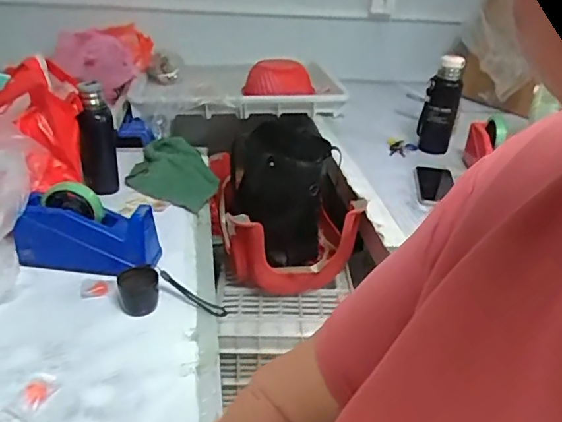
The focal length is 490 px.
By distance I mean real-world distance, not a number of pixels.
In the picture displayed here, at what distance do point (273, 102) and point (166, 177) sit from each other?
0.477 metres

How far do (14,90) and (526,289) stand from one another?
0.794m

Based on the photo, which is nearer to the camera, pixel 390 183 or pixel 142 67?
pixel 390 183

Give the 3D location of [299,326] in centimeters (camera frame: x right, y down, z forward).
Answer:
(3.4, 20.8, 88.1)

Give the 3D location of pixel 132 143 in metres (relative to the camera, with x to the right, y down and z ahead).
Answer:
(-0.364, -0.166, 1.198)

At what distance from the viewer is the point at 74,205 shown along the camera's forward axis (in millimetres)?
709

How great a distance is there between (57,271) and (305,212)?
455 millimetres

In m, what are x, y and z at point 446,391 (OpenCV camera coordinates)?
(0.069, 0.076, 0.204)

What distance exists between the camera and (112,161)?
1157mm

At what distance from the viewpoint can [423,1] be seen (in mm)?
1643

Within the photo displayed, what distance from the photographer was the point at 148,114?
1299 mm

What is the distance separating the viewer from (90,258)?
72.7cm

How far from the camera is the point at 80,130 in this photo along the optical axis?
0.876 metres

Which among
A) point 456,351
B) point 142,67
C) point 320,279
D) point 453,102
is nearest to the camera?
point 456,351

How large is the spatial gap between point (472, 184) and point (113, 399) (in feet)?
1.512

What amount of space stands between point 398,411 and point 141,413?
398 mm

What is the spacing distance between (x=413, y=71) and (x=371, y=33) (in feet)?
0.651

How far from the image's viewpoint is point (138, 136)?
3.971 ft

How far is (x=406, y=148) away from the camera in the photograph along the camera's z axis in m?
1.203

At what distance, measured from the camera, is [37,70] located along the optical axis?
801 mm

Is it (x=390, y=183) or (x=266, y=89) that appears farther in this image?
(x=266, y=89)

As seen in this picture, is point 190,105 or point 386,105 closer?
point 190,105

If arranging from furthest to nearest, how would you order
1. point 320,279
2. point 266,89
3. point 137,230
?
1. point 266,89
2. point 320,279
3. point 137,230
